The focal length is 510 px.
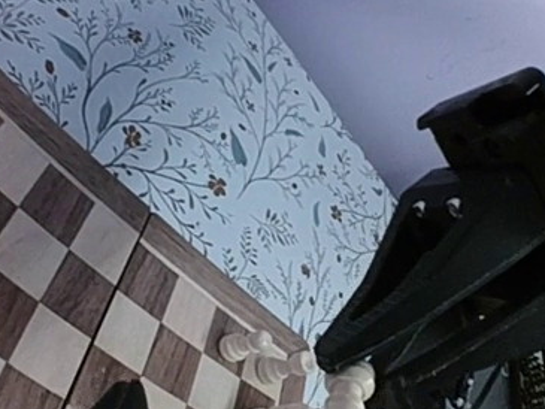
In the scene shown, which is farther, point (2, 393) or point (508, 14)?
point (508, 14)

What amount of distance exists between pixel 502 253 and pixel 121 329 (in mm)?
165

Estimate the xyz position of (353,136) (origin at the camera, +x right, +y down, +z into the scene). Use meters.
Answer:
(0.104, -0.087, 0.647)

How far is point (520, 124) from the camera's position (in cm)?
13.9

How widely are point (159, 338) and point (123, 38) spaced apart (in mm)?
216

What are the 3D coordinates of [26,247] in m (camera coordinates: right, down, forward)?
(-0.104, 0.020, 0.199)

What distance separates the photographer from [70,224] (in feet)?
0.727

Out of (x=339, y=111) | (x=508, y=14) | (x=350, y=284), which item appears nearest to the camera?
(x=350, y=284)

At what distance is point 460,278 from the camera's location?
0.137 metres

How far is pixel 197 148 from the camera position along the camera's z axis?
0.359 m

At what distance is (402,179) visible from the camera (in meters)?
0.661

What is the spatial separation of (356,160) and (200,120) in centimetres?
25.2

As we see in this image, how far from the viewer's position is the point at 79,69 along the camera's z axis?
0.295 m

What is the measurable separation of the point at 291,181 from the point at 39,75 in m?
0.240

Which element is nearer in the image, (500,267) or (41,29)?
(500,267)

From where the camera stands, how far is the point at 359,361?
5.63 inches

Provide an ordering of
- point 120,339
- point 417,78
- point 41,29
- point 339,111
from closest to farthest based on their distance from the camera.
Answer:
point 120,339 → point 41,29 → point 417,78 → point 339,111

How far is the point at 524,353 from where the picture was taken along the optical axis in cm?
14.3

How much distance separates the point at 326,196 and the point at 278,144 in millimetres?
73

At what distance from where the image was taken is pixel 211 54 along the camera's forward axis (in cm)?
42.3

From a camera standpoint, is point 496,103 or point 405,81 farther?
point 405,81

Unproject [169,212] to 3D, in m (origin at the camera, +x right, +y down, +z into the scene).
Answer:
(-0.064, 0.006, 0.313)

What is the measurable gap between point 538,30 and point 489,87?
45.4 cm
